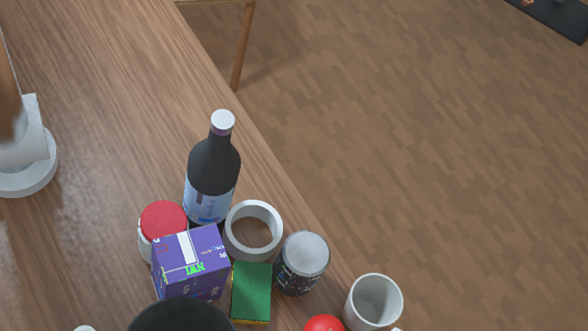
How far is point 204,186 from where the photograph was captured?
950mm

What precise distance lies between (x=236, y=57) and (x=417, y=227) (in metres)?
0.747

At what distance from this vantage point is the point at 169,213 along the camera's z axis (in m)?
1.000

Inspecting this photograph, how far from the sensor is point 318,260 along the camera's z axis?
39.55 inches

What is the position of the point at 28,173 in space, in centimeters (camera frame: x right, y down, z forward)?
(-42.3, 1.2, 105.8)

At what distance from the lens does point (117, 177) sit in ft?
3.684

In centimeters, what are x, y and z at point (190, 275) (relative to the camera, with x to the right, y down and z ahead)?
(-14.0, 14.8, 90.8)

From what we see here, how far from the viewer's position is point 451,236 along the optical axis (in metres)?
2.088

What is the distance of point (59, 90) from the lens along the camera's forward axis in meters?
1.178

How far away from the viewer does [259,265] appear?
3.517 feet

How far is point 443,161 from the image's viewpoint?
2212mm

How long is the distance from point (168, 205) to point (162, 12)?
46.5 centimetres

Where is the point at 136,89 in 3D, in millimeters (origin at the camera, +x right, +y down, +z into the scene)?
(-284, -136, 1209)

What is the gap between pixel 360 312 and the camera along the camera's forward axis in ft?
3.581
